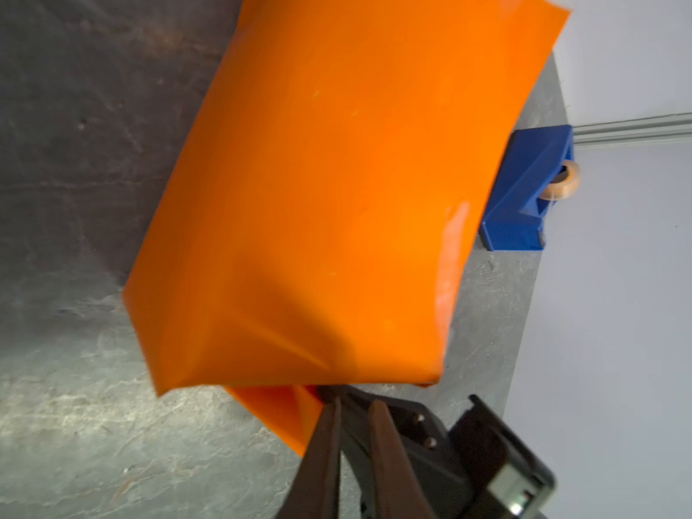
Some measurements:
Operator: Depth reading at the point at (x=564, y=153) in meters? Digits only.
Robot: 0.342
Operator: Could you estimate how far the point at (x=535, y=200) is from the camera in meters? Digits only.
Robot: 0.337
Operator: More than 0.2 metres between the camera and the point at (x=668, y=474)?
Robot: yes
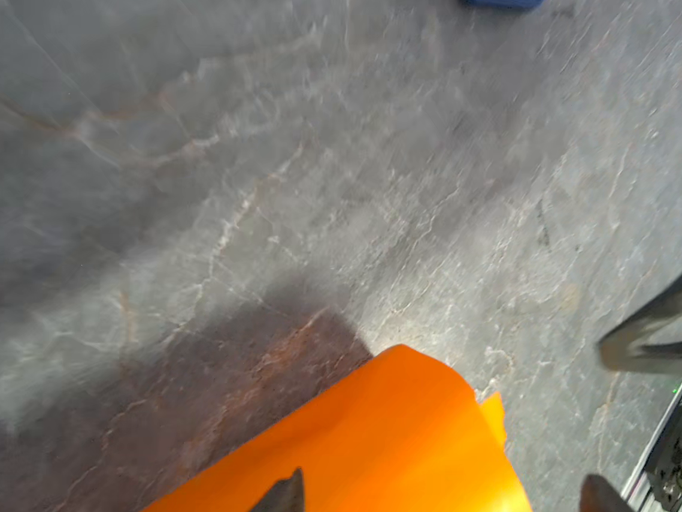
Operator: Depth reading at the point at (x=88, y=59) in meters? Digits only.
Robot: 0.160
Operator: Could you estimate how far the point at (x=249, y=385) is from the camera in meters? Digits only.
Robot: 0.183
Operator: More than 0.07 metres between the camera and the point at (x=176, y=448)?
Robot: yes
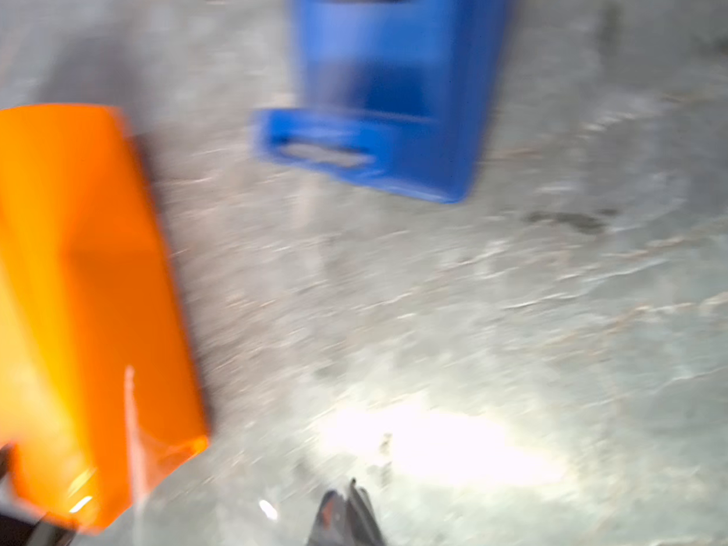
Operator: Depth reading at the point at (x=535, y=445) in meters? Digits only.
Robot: 0.162
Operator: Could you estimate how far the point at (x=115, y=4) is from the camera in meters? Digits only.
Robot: 0.240
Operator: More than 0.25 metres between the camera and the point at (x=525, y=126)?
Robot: no
